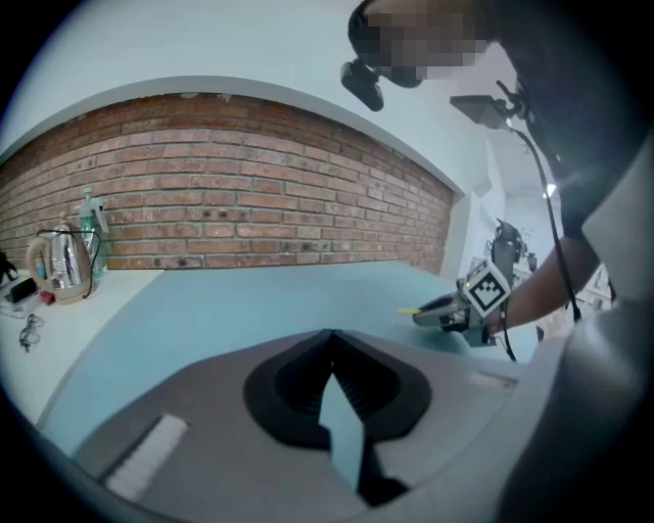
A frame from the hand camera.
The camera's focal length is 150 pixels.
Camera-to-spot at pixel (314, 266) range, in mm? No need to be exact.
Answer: 684
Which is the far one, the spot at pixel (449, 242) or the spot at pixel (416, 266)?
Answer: spot at pixel (449, 242)
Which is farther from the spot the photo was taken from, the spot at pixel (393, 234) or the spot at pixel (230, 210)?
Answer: spot at pixel (393, 234)
